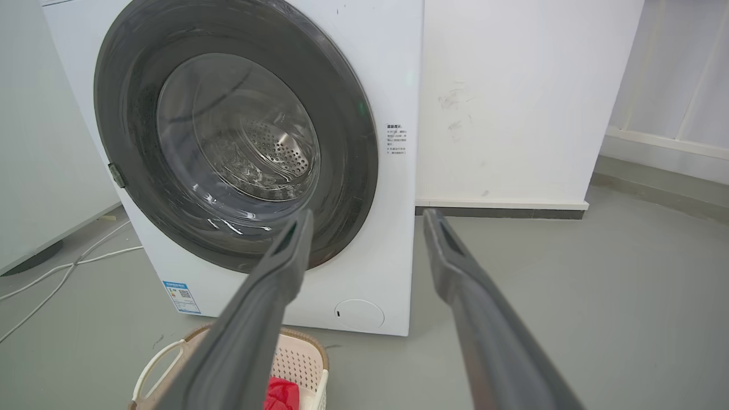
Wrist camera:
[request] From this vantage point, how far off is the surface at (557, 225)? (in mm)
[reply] It's roughly 1052 millimetres from the lens.
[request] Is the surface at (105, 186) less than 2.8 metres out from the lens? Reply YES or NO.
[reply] YES
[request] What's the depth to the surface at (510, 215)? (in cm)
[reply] The depth is 110.4 centimetres.
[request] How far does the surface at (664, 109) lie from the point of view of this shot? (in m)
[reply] The camera is 1.214 metres from the surface at (664, 109).
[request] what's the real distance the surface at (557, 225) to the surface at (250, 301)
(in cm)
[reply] Estimated: 124.9 centimetres.
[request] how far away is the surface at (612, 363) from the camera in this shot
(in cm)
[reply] Estimated at 59.1 centimetres.
